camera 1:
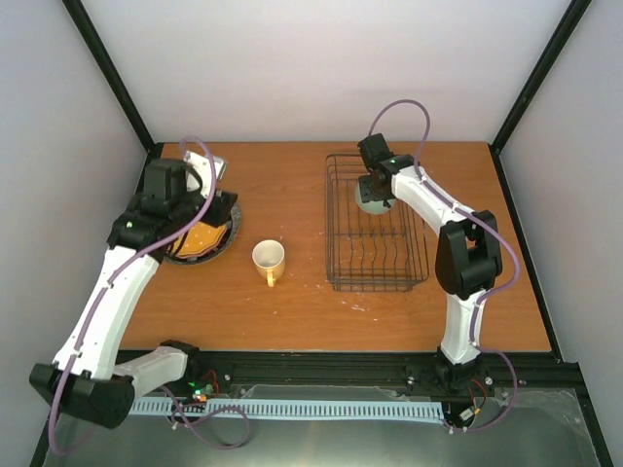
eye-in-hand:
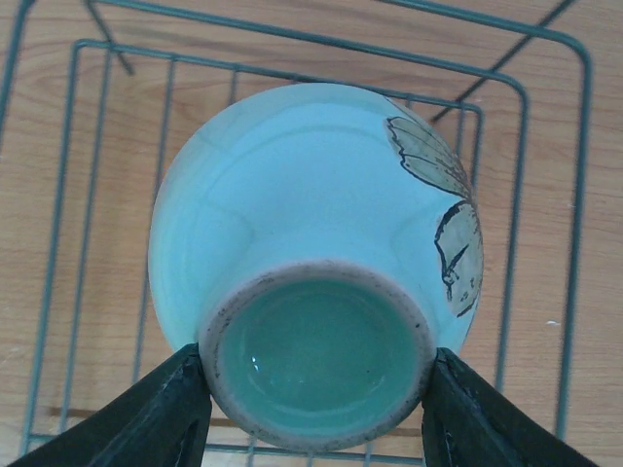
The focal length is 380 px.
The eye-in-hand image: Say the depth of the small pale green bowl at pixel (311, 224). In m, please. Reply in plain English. It's about 0.085m away.
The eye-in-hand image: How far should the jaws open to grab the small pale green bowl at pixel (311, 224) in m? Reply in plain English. I'd estimate 0.086m.
